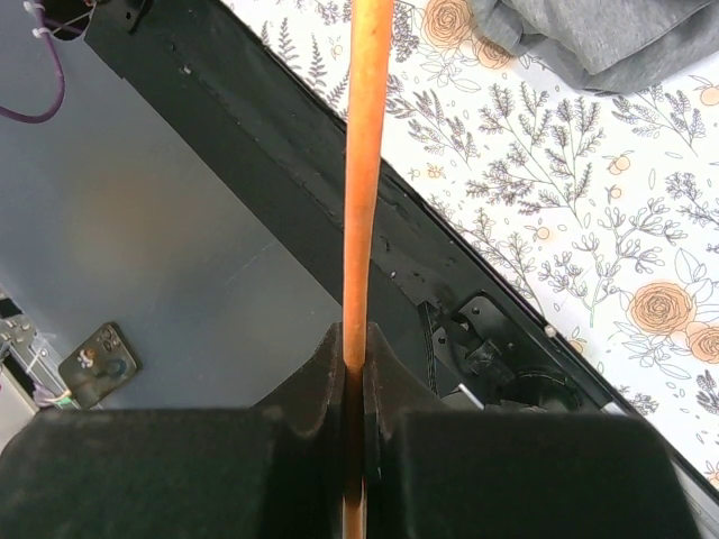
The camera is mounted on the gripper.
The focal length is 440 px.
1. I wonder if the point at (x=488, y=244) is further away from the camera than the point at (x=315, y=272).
no
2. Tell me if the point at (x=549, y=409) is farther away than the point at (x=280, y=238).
no
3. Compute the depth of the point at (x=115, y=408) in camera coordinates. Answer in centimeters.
58.5 centimeters
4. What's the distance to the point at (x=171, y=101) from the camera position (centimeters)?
43.3 centimeters
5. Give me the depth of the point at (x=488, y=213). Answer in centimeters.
34.4 centimeters
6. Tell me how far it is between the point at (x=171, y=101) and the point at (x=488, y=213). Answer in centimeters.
32.5 centimeters
